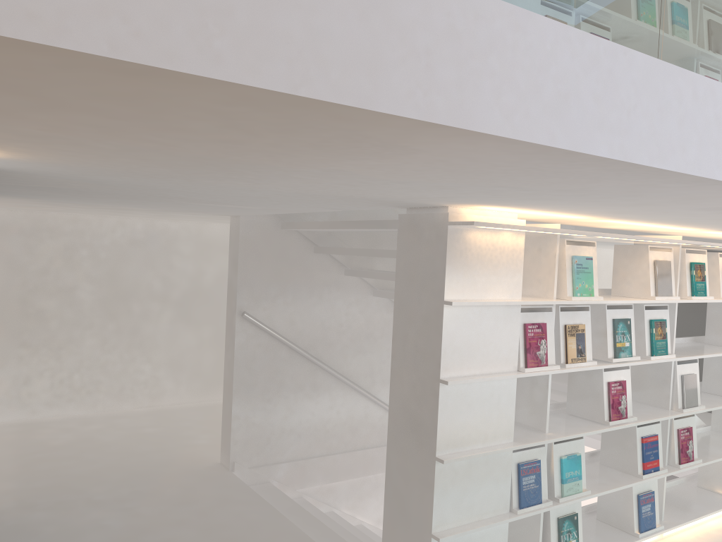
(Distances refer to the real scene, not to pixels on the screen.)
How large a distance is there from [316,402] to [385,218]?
1.56 metres

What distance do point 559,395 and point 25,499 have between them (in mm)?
3984

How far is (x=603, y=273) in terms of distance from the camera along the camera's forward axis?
9.95 meters

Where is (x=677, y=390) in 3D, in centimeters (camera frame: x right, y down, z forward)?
(185, 70, 366)

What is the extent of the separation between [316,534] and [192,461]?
1.29 metres

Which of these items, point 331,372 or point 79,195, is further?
point 331,372

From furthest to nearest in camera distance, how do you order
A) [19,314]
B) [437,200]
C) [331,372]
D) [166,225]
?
[166,225]
[19,314]
[331,372]
[437,200]

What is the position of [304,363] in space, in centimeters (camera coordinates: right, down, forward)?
(-43, 70, 478)

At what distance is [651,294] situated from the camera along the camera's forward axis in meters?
3.44

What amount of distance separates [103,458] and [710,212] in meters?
4.24

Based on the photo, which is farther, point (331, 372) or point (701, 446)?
point (331, 372)

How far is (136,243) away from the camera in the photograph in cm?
592

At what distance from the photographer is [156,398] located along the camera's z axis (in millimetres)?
6107

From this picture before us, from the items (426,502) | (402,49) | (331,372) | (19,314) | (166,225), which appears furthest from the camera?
(166,225)

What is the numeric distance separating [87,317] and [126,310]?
13.5 inches

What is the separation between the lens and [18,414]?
17.9 ft

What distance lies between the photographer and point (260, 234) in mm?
4517

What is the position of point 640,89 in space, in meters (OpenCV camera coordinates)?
(0.57, -0.37, 1.27)

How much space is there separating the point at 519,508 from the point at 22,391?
4474mm

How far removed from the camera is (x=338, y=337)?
4.93 m

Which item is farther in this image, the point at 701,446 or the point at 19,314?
the point at 19,314

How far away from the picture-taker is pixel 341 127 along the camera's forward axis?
1.04 m

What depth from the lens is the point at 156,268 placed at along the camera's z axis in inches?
238
